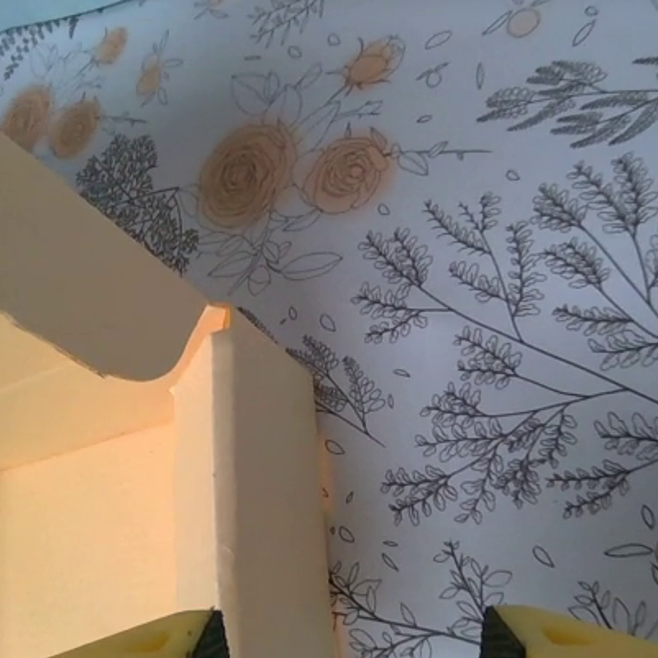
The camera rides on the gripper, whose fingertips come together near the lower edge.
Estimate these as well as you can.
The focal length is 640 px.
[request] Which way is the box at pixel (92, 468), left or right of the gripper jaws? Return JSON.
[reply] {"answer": "left"}
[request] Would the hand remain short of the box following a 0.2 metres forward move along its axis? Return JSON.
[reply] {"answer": false}
